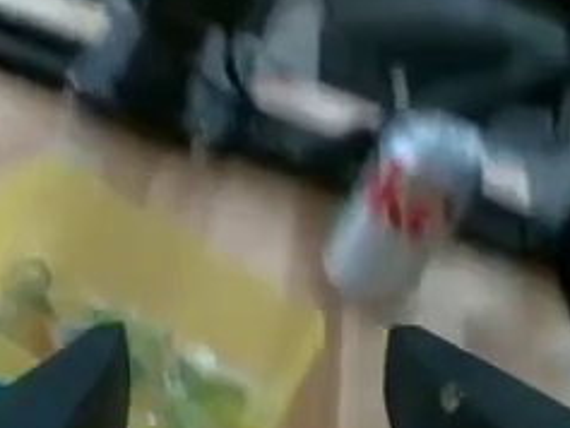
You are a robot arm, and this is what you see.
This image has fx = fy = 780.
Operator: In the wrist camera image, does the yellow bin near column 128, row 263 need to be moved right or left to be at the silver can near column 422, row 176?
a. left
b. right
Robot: b
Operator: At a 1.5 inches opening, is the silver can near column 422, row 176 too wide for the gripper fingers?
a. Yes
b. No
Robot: a
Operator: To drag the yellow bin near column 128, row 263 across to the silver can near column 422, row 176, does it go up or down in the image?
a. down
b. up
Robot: b
